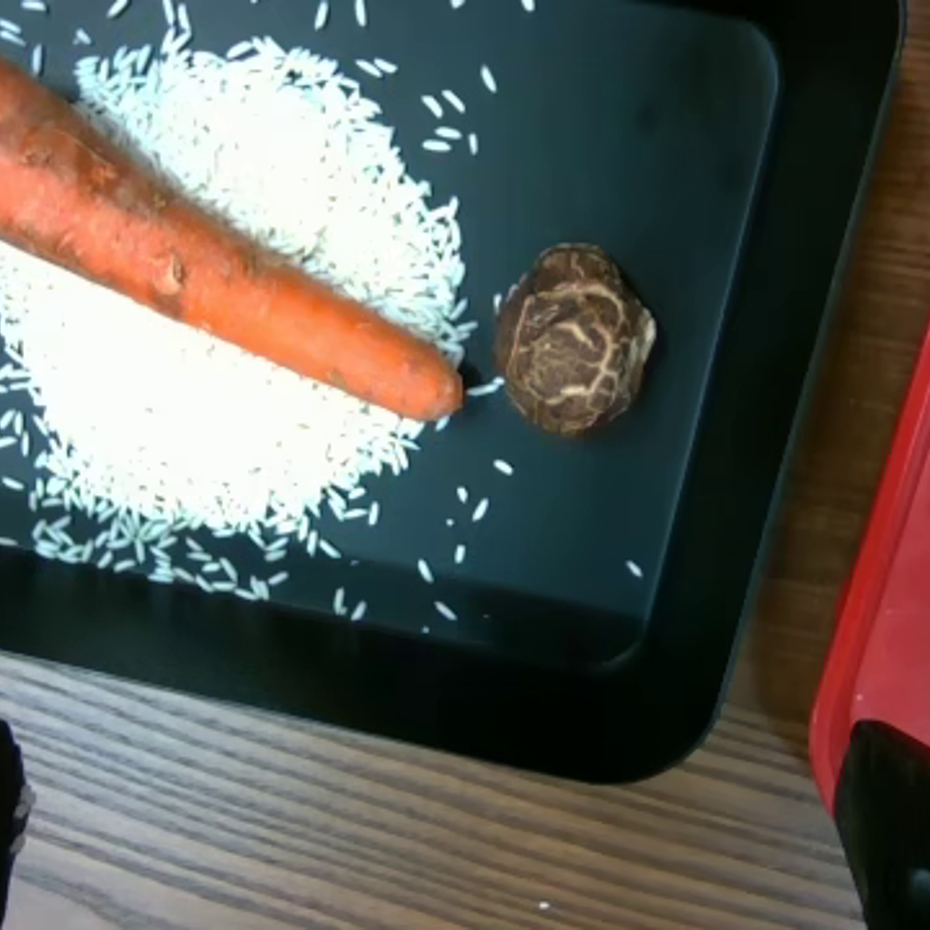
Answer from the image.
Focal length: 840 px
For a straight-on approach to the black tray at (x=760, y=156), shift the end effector 7.7cm to the right and 5.1cm up.
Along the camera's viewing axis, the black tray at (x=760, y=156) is 19.8cm out.
